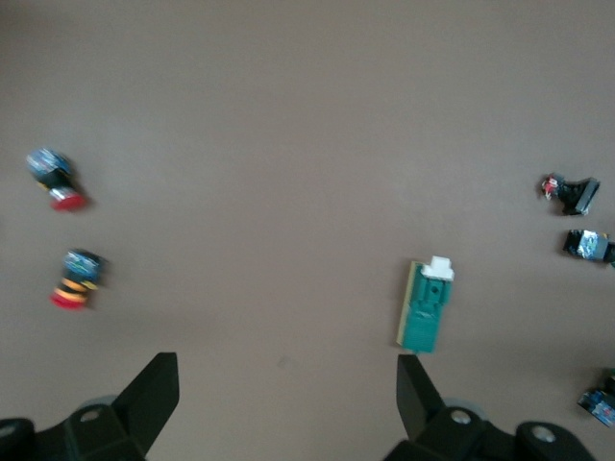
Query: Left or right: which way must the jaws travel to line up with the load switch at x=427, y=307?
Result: right
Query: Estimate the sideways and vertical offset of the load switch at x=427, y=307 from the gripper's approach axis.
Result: right: 166 mm, down: 65 mm
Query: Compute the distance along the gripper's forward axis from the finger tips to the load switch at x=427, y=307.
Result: 330 mm
